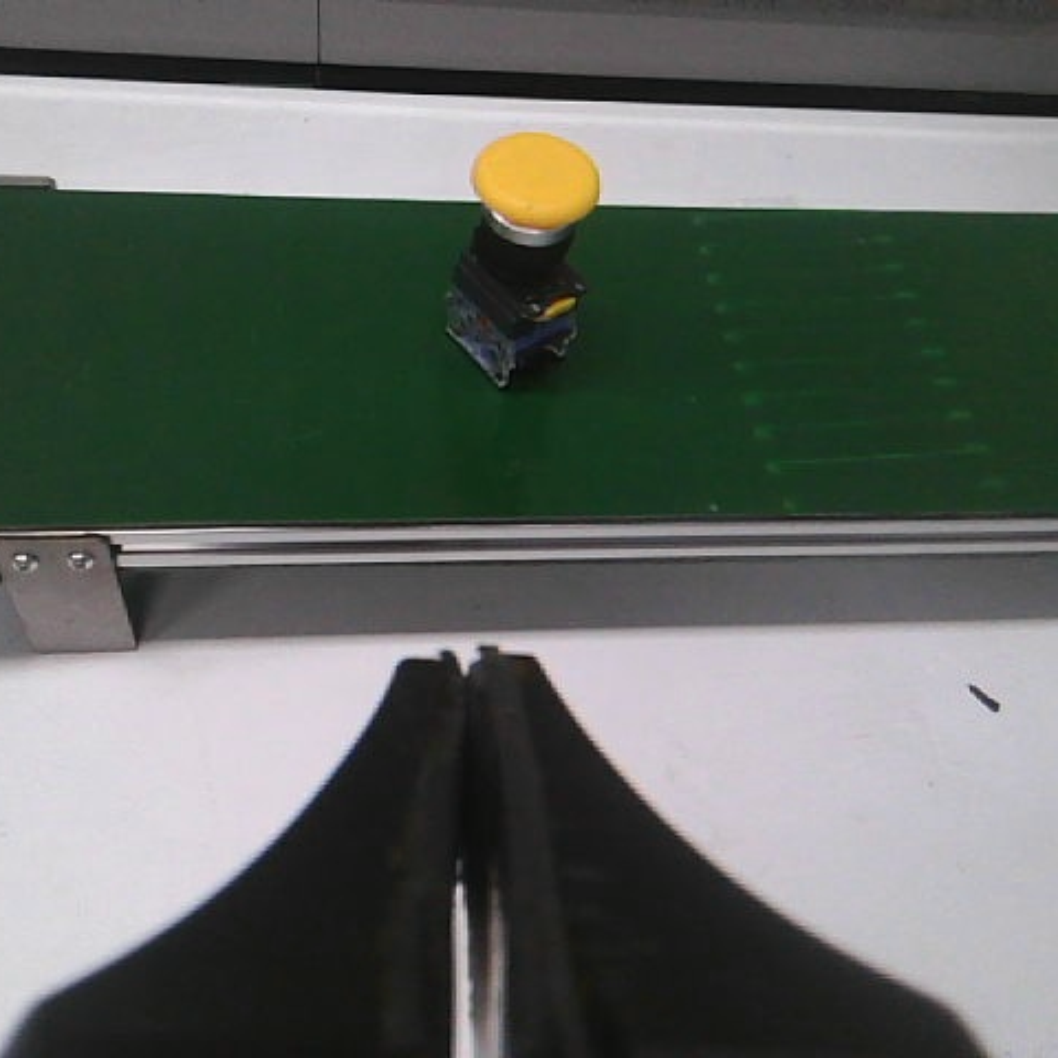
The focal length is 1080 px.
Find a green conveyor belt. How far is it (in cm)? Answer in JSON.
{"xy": [9, 358], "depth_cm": 34.9}
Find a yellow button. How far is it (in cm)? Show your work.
Pixel: (534, 177)
Endpoints: (472, 180), (598, 180)
Size in pixels = 598 − 472 = 126 px
Physical size ≈ 3.6 cm
Depth = focal length × physical size ÷ size in pixels = 1080 × 3.6 ÷ 126 = 30.9 cm
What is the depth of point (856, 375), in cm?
38.2
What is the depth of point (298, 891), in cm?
7.2
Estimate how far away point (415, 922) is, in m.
0.070
